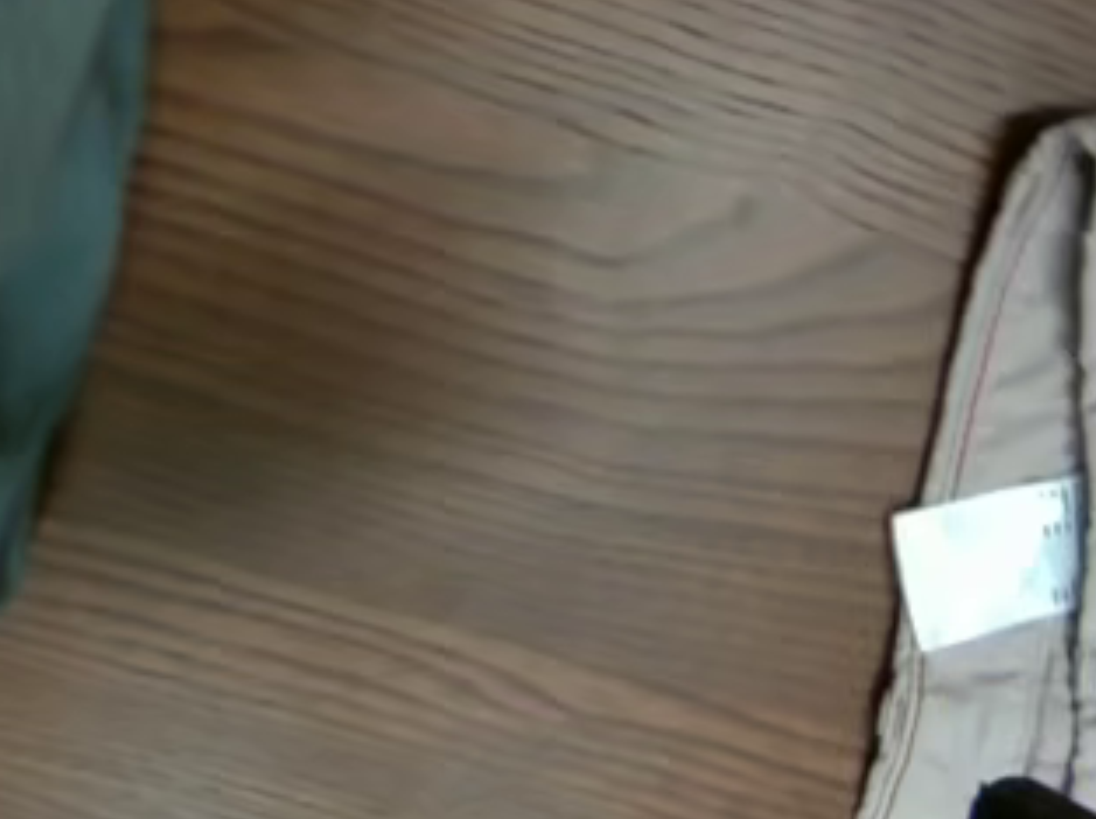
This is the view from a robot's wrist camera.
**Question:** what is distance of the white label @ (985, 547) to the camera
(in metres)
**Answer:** 0.283 m

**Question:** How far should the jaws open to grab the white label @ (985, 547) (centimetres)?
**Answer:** 4.6 cm

